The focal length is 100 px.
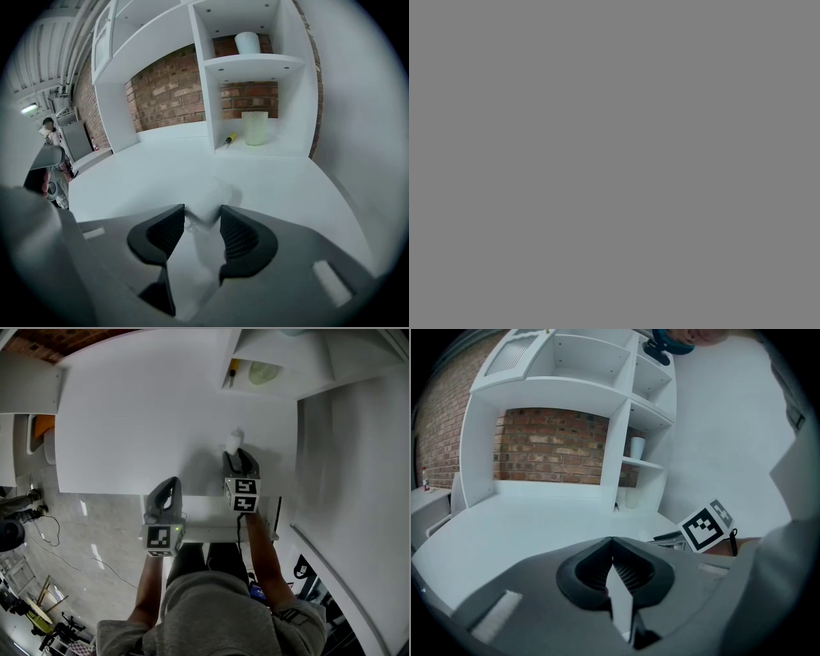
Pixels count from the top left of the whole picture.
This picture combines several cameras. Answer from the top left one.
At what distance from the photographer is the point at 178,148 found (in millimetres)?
411

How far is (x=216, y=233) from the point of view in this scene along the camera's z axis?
102 mm

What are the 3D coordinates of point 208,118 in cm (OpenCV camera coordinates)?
(1.2, -11.5, 25.1)

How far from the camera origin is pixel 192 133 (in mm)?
540

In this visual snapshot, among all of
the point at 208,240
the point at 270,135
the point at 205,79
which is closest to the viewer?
the point at 208,240

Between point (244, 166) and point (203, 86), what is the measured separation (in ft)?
0.737

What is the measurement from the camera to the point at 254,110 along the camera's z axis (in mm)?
458

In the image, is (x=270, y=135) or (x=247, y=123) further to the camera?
(x=270, y=135)

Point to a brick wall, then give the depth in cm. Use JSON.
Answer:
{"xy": [167, 96], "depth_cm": 55.8}

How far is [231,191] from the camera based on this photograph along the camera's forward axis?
15.7 cm

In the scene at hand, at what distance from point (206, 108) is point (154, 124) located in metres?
0.620

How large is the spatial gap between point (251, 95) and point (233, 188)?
1.673 feet

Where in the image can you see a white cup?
(247,42)

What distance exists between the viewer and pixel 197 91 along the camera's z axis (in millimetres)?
494

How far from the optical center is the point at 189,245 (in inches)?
3.56

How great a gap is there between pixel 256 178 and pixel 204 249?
151mm

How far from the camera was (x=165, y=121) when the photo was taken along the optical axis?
65.4 centimetres

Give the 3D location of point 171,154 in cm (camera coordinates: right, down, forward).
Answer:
(-12.1, -1.9, 34.8)

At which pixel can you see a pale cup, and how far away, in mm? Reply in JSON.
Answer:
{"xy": [255, 128], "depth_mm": 254}
